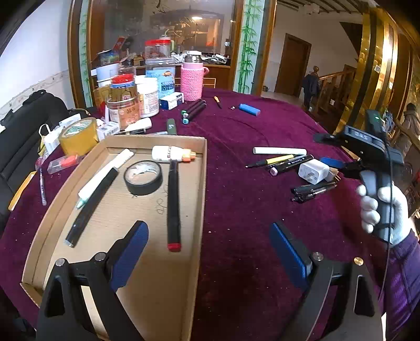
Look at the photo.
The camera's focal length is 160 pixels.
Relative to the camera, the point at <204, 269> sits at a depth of 15.7 cm.
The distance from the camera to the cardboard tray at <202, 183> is 19.4 cm.
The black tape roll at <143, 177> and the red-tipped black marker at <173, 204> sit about 8.3 cm from each other.
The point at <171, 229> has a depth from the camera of 16.8 cm.
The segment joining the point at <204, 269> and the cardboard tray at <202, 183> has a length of 10.0 cm.
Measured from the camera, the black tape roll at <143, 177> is 23.8 cm away.
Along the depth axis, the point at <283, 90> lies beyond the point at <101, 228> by 386.3 cm.
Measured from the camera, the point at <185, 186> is 23.2 cm away.
